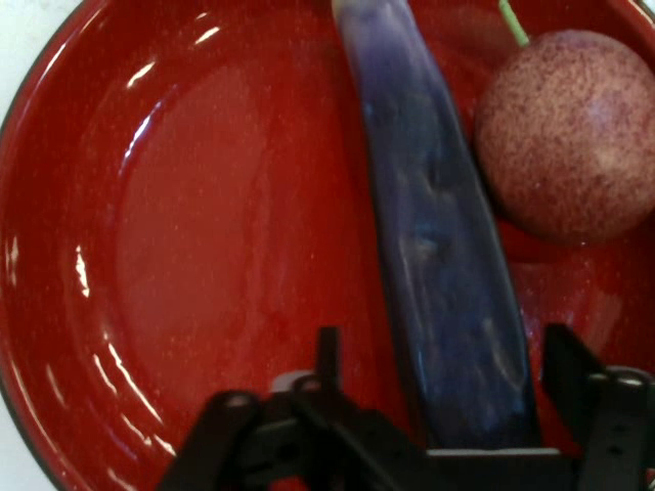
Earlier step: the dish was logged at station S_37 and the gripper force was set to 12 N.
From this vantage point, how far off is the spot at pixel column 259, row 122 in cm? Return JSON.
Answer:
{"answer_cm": 24.5}
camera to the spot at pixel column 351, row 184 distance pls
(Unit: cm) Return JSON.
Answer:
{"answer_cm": 23.6}
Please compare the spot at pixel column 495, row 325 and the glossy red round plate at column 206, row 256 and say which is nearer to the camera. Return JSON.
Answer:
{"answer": "spot at pixel column 495, row 325"}
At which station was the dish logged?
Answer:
S_37
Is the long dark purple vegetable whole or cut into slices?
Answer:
whole
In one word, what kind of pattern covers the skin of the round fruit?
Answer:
speckled
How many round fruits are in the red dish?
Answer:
one
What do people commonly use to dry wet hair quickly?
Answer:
a hair dryer
